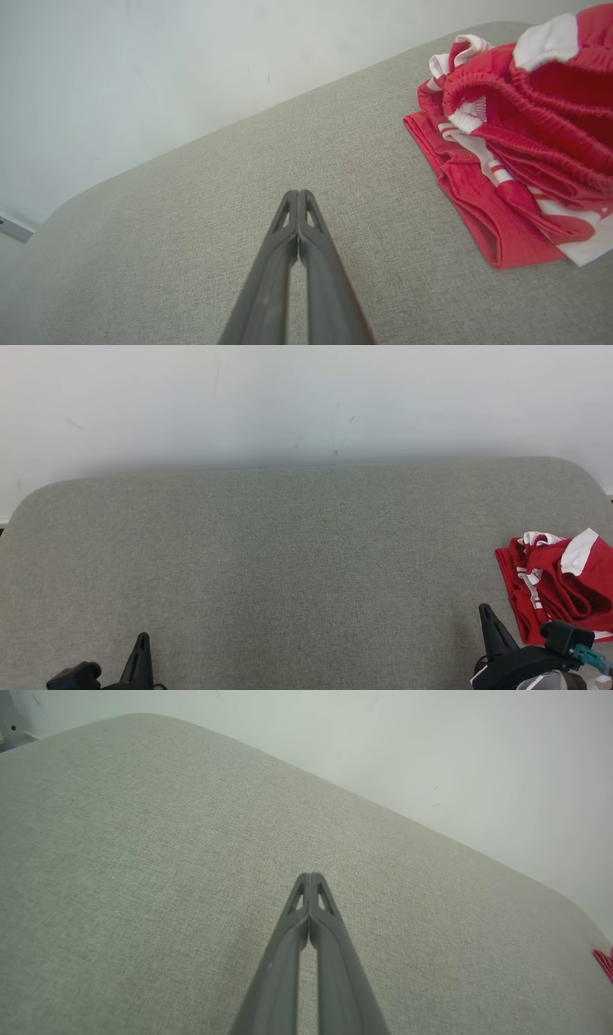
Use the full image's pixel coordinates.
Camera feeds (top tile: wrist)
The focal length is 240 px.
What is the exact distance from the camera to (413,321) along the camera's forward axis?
0.439 ft

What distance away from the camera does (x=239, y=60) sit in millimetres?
512

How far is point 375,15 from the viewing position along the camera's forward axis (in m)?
0.475

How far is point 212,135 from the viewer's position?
1.364 feet

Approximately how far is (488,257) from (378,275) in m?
0.066

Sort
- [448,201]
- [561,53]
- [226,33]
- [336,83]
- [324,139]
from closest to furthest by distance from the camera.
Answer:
[561,53]
[448,201]
[324,139]
[336,83]
[226,33]

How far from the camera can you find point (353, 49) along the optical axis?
514 millimetres

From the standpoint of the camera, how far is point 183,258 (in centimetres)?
22.4

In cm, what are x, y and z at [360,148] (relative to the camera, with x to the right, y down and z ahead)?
(5.4, -2.2, 23.4)

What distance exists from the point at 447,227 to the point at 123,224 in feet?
1.210

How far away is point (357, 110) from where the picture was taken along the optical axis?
11.22 inches

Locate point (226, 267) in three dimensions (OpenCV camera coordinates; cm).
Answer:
(-6.7, 8.2, 19.9)

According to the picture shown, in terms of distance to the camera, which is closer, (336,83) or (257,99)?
(336,83)

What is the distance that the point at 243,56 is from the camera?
1.666ft

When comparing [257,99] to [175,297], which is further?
[257,99]

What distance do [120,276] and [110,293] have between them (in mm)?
17

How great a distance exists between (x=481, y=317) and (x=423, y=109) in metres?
0.163
